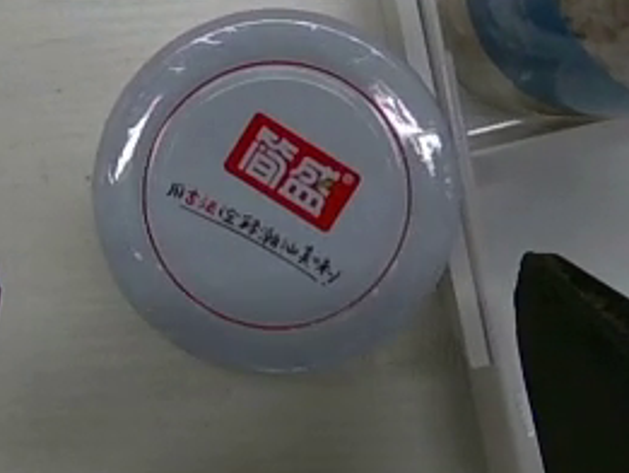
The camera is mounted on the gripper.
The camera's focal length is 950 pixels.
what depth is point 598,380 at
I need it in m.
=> 0.111 m
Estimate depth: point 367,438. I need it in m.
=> 0.259 m
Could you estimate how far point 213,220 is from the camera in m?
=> 0.156 m
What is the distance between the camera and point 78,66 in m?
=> 0.244 m
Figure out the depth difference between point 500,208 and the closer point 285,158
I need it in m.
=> 0.091 m
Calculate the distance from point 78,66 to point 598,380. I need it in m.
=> 0.174 m
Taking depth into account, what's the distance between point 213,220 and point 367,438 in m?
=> 0.121 m
